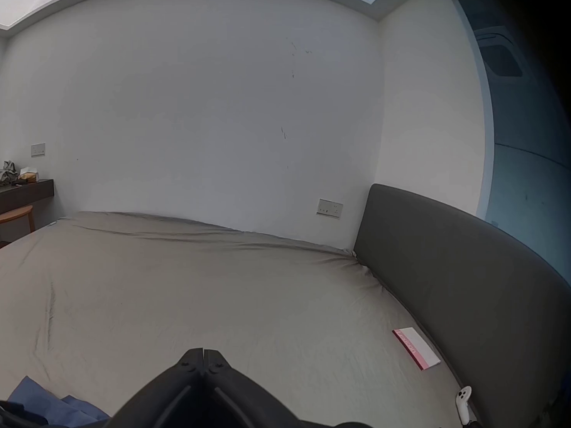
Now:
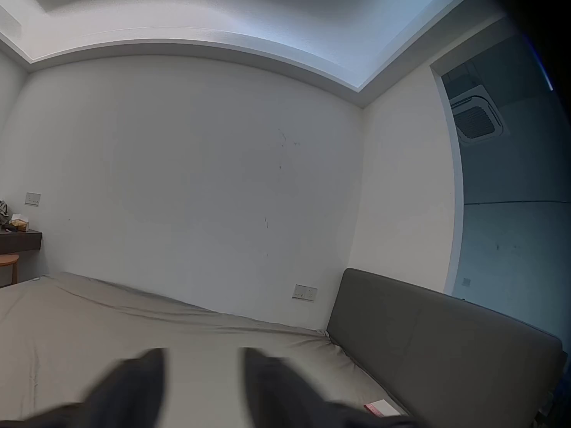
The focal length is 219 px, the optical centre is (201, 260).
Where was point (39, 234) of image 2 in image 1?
[50, 181]
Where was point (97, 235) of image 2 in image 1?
[108, 168]
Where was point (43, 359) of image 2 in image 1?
[59, 293]
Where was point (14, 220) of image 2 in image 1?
[22, 174]
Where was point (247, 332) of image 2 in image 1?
[271, 249]
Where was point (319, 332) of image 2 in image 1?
[346, 251]
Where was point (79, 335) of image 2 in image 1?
[95, 264]
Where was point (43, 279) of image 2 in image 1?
[60, 222]
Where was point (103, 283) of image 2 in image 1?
[121, 215]
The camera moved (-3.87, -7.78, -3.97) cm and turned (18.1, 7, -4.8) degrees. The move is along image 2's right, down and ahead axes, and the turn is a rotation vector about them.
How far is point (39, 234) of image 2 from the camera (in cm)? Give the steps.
In image 1: (50, 181)
Lens distortion: too large to triangulate
Depth by eye: about 141.5 cm
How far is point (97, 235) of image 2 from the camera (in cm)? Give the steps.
In image 1: (108, 168)
Lens distortion: too large to triangulate
Depth by eye: about 142.6 cm
